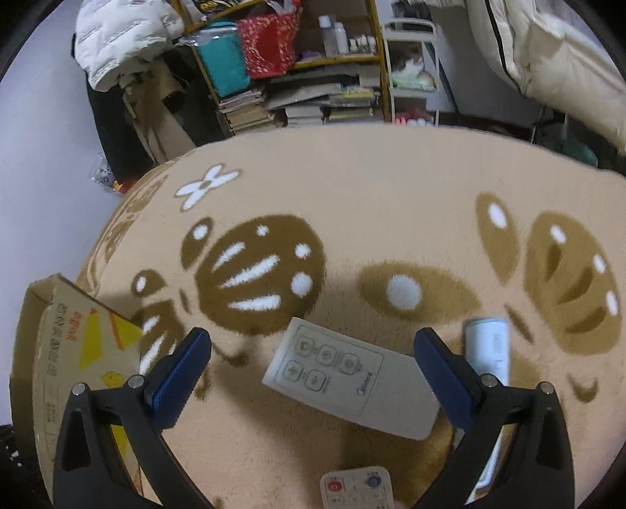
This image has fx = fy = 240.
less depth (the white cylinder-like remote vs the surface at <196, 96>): white cylinder-like remote
